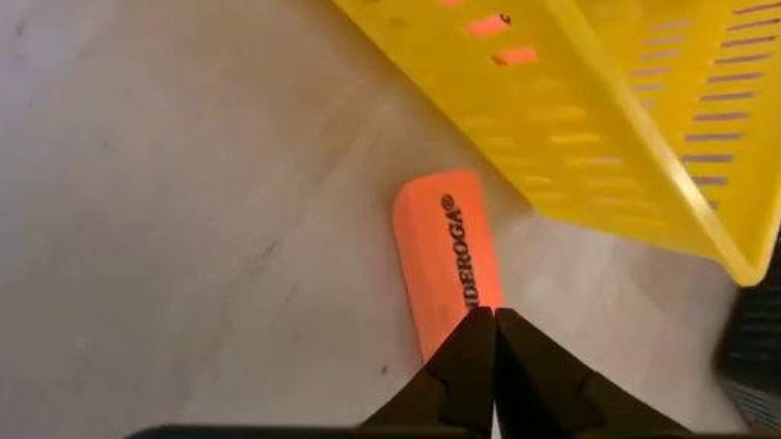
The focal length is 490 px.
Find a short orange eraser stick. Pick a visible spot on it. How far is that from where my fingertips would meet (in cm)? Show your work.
Where the fingertips would meet: at (488, 329), depth ~ 11.0 cm
Short orange eraser stick: at (443, 235), depth ~ 11.4 cm
Forward = object depth - fingertip depth = 11.4 - 11.0 = 0.4 cm
Right of the fingertips ~ -1.0 cm
Down from the fingertips ~ -2.1 cm
Straight-line distance = sqrt(forward**2 + right**2 + down**2) = sqrt(0.4**2 + (-1.0)**2 + (-2.1)**2) = 2.4 cm
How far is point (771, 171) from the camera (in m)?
0.11
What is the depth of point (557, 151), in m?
0.10
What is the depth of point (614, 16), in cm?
16.3
